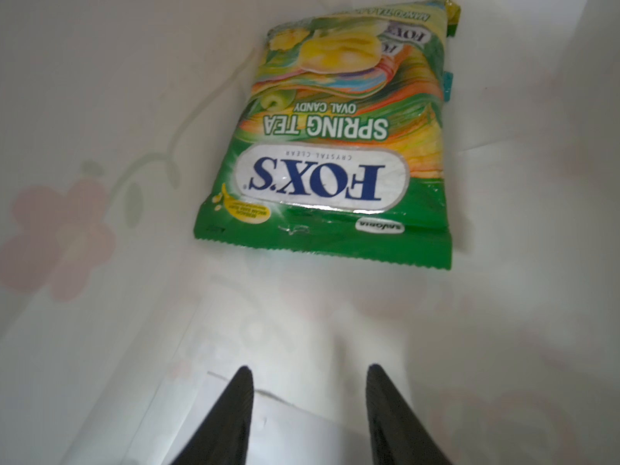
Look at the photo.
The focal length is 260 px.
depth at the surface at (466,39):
19.9 cm.
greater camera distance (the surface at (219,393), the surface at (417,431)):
The surface at (219,393).
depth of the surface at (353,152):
14.7 cm.
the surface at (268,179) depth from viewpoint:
15.6 cm.
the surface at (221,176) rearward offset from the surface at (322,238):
2.4 cm.
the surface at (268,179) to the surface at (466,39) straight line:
18.6 cm.
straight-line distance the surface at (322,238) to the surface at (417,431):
9.3 cm.
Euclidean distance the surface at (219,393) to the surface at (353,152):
15.1 cm.
